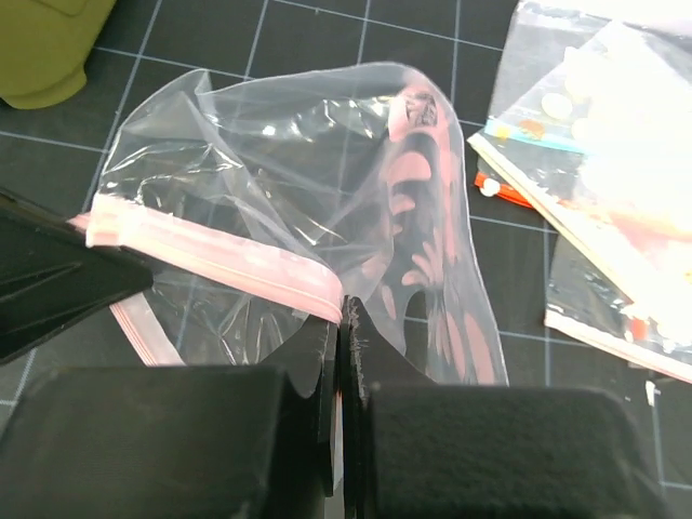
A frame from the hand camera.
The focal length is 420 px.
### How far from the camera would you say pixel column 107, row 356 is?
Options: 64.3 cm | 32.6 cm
32.6 cm

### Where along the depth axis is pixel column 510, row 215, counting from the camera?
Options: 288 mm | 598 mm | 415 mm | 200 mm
415 mm

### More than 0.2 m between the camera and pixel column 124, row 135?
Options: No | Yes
Yes

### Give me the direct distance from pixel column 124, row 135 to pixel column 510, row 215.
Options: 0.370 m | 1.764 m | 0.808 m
0.370 m

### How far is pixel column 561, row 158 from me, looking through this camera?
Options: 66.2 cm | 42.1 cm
42.1 cm

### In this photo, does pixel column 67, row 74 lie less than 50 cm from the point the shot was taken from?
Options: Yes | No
Yes

